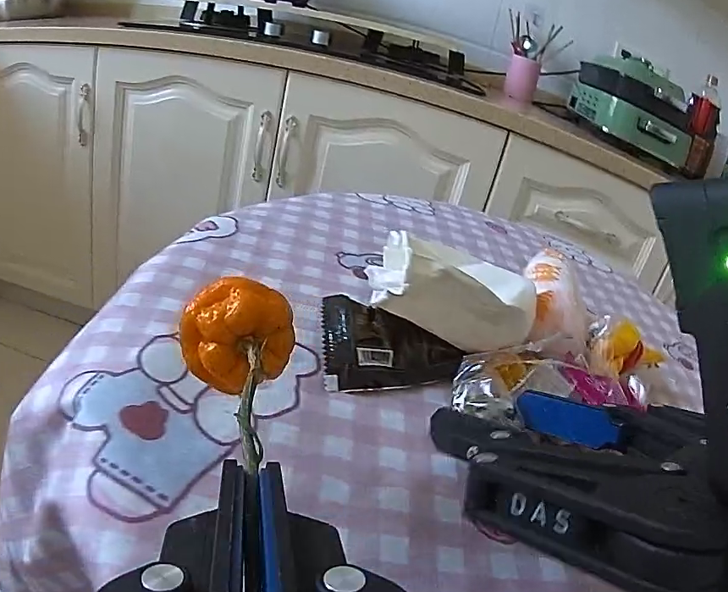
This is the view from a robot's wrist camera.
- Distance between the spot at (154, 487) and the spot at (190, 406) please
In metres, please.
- The straight-line distance between the spot at (154, 487) and the spot at (190, 406) is 0.047 m.
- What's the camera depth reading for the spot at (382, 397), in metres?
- Looking through the camera, the spot at (382, 397) is about 0.253 m away.
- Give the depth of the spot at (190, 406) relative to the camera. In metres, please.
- The camera depth at the spot at (190, 406) is 0.209 m.
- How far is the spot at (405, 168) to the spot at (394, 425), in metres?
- The distance of the spot at (405, 168) from the spot at (394, 425) is about 0.763 m.
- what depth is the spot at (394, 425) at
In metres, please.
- The camera is separated from the spot at (394, 425) by 0.238 m.
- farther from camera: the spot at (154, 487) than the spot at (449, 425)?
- No
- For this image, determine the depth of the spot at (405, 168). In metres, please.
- In camera coordinates, the spot at (405, 168) has a depth of 0.940 m.
